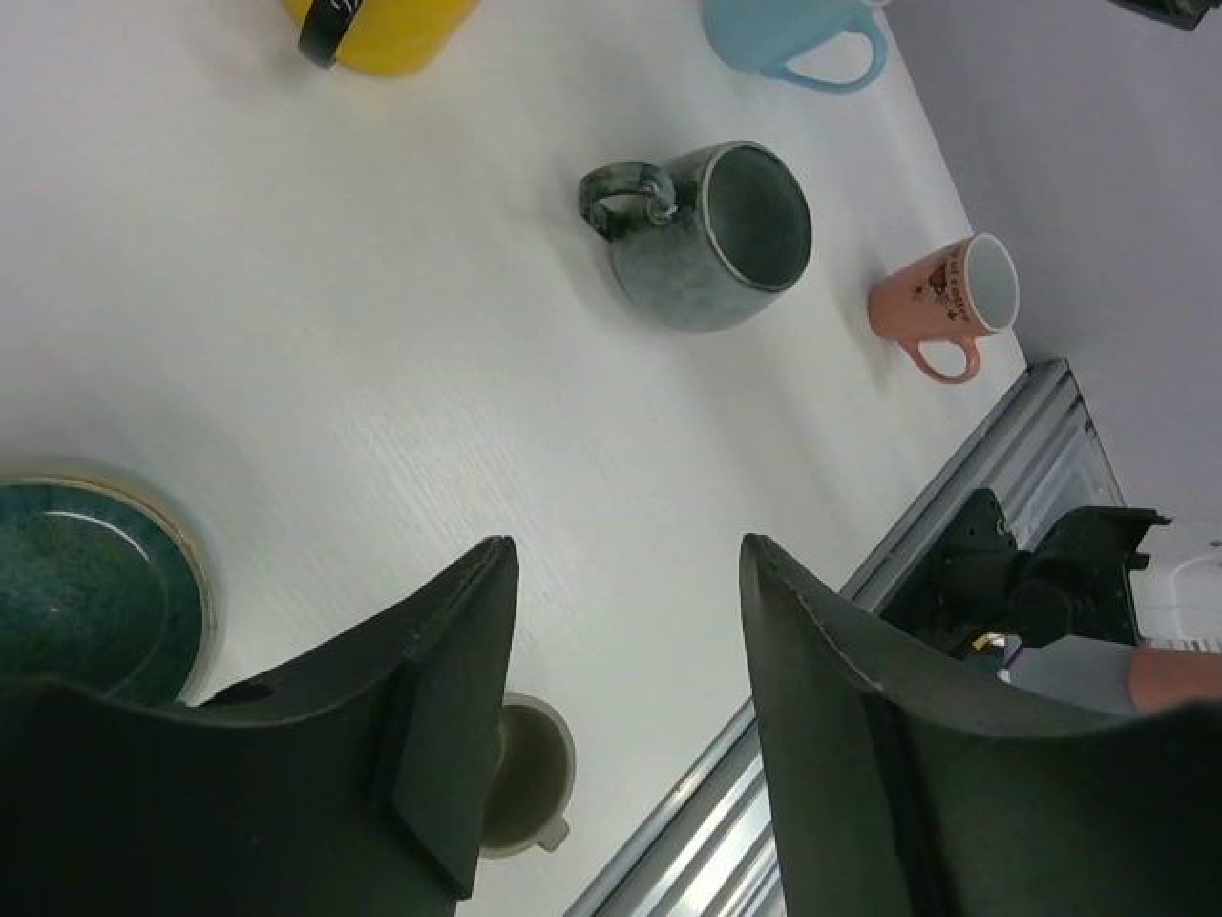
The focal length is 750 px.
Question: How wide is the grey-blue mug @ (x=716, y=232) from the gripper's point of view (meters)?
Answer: Roughly 0.111 m.

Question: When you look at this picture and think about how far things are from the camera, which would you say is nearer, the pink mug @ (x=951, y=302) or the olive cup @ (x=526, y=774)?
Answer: The olive cup.

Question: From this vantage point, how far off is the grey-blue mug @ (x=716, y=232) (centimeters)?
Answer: Roughly 38.3 cm.

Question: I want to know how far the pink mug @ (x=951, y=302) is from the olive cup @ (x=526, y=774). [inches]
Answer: Roughly 15.8 in.

